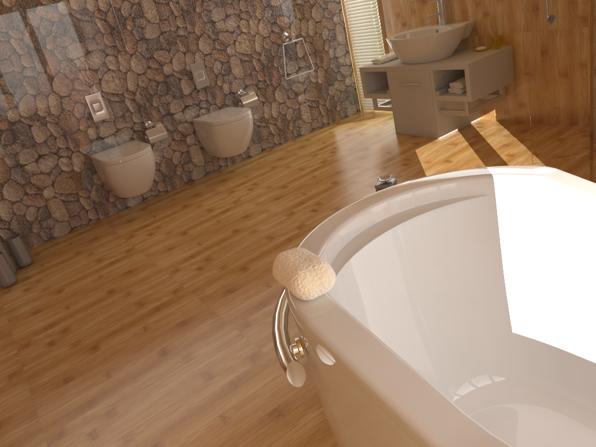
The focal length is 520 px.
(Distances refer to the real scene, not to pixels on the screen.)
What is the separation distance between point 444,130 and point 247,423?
297 centimetres

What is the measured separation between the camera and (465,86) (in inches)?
147

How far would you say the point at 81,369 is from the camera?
2287mm

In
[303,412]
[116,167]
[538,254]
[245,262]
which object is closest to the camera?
[538,254]

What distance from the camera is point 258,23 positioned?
14.8 ft

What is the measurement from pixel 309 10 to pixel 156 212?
7.74 feet

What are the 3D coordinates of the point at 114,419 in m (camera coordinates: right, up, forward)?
(-0.69, -0.74, 1.94)

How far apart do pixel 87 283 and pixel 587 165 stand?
303 centimetres

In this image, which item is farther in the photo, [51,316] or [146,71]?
[146,71]

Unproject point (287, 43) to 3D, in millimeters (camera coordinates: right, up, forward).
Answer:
(-96, 1599, 4583)

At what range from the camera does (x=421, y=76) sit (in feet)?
12.8

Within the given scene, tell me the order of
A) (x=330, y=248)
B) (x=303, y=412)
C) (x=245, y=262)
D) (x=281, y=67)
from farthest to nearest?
(x=281, y=67)
(x=245, y=262)
(x=303, y=412)
(x=330, y=248)

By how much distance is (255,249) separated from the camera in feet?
9.81

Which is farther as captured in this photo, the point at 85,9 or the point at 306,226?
the point at 85,9

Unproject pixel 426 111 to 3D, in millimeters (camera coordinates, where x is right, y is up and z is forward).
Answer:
(1002, 871, 4013)

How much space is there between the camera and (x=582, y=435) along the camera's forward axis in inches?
54.5

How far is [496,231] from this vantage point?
4.93 ft

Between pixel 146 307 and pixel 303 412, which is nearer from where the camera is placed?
pixel 303 412

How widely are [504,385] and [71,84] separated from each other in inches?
139

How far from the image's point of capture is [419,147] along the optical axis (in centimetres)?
395

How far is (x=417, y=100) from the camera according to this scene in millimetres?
4044

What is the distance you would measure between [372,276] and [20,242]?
294 centimetres

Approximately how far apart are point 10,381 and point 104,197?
1996mm
